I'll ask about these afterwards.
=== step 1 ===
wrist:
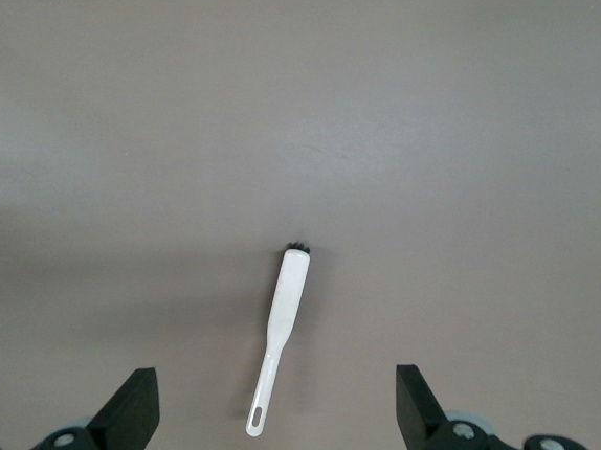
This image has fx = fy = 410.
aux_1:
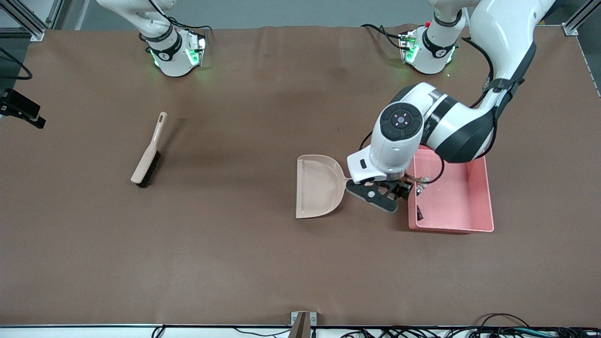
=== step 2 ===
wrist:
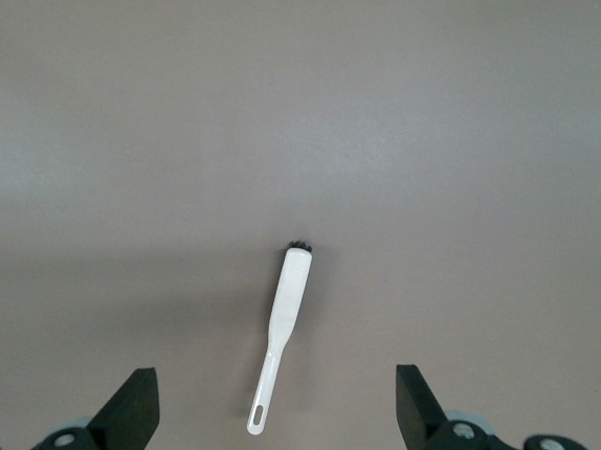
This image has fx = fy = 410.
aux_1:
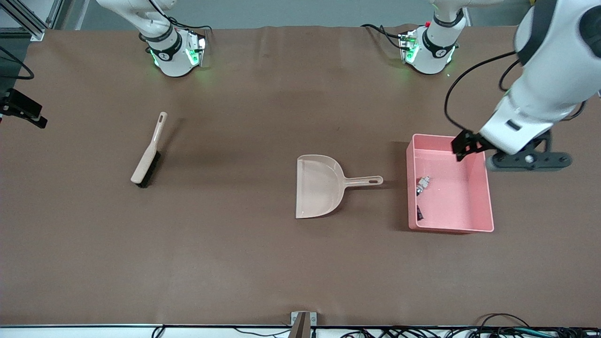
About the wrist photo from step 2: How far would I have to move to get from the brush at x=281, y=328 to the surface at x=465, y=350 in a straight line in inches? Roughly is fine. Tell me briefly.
They're about 12 in apart.
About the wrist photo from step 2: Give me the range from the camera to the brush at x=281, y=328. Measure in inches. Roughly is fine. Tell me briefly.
Close to 24 in.
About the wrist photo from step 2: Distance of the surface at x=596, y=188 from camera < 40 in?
yes
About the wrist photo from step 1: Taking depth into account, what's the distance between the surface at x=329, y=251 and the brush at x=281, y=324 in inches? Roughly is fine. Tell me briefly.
Roughly 5 in in a straight line.
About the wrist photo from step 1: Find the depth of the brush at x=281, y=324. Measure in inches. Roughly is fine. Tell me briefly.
Roughly 24 in from the viewpoint.
